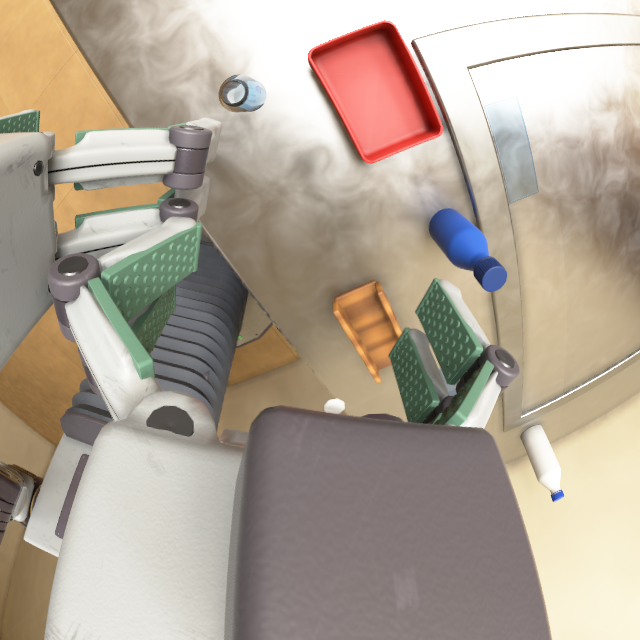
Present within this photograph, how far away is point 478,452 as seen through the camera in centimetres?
3.2

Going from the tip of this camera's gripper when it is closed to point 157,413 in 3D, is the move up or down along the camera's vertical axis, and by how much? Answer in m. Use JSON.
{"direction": "down", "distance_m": 0.027}

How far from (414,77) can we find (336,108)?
88 millimetres

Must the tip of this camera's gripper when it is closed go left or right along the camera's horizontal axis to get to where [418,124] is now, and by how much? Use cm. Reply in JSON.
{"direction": "right", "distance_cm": 11.4}

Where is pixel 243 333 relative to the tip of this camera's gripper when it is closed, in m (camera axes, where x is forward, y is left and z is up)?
(1.155, 0.312, -0.068)

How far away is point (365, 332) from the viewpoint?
44.8 cm

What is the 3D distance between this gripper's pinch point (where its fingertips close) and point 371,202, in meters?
0.247

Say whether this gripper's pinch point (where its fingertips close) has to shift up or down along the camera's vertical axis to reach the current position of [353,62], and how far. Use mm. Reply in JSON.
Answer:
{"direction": "up", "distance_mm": 244}

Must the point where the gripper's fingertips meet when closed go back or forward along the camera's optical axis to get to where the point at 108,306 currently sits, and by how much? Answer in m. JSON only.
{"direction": "back", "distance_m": 0.074}

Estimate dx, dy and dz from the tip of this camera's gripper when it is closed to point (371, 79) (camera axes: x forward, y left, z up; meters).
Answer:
(0.114, -0.061, 0.231)

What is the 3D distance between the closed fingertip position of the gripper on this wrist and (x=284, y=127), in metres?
0.241

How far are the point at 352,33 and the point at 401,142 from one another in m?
0.127

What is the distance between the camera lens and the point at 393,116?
0.274 meters

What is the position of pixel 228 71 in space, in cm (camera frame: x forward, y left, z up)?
(24.0, 9.3, 25.3)

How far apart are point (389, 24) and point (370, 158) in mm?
144

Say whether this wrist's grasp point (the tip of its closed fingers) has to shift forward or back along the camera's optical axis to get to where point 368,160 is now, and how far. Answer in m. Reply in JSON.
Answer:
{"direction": "forward", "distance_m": 0.142}

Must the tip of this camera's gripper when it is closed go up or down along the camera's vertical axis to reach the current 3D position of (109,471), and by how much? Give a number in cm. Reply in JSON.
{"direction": "down", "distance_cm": 3.3}

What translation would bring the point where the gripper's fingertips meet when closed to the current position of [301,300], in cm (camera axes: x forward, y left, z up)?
(28.5, 1.6, 1.5)

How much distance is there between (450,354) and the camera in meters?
0.111

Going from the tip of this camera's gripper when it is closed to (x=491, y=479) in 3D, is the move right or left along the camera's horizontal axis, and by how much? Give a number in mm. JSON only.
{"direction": "right", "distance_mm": 28}
